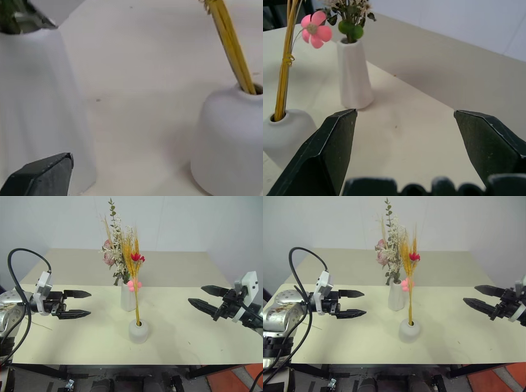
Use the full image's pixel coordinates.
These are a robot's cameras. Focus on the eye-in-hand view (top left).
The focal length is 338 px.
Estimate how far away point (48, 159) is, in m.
0.097
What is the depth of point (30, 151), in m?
0.237
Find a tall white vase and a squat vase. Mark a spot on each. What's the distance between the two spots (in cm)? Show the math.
Tall white vase: pixel (37, 106), depth ≈ 22.2 cm
Squat vase: pixel (237, 142), depth ≈ 23.9 cm
Gap in the image plane ≈ 13.9 cm
Depth gap = 23.9 - 22.2 = 1.7 cm
Distance = √(gap in the image plane² + depth gap²) = √(13.9² + 1.7²) = 14.0 cm
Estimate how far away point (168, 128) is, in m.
0.347
